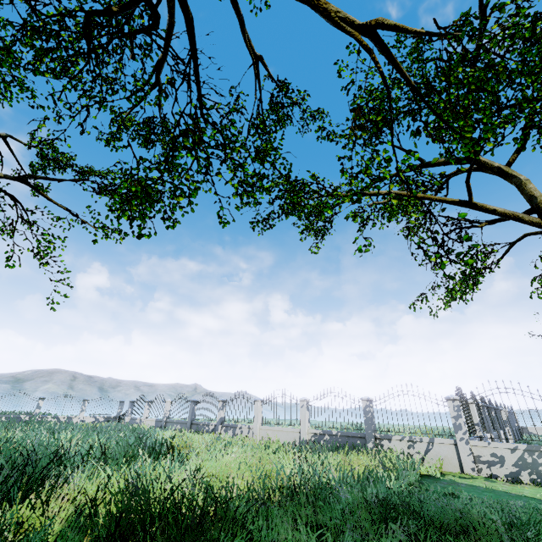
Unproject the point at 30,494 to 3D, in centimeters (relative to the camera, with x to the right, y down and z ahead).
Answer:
(-414, 386, 467)

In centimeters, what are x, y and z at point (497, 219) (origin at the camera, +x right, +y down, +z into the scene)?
(1570, -355, 1878)

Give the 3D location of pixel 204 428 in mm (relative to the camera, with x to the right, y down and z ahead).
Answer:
(-4320, 10208, 17609)

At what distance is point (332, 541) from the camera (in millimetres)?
3867

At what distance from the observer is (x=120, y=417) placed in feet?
85.3

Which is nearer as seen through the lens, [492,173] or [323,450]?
[323,450]

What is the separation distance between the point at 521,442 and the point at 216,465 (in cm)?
2613

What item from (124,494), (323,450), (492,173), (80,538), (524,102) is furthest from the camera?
(492,173)

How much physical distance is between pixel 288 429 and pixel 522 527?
1059 centimetres

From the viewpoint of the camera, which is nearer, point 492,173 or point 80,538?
point 80,538

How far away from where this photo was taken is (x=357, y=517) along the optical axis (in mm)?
4551

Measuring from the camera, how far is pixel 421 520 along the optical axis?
165 inches

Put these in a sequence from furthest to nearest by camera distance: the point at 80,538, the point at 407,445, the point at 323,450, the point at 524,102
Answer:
the point at 524,102, the point at 323,450, the point at 407,445, the point at 80,538

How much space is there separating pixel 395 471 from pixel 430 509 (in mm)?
3470

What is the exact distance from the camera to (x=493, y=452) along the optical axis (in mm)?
8586

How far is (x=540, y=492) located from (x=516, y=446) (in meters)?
1.69

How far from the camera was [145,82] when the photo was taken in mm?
13914

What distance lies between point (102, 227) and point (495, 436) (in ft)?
93.2

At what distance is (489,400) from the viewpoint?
17.3 m

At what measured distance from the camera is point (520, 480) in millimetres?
8008

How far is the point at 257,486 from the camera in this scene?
5.06 meters

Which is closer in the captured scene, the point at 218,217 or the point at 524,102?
the point at 218,217

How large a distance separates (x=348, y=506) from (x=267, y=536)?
296 cm
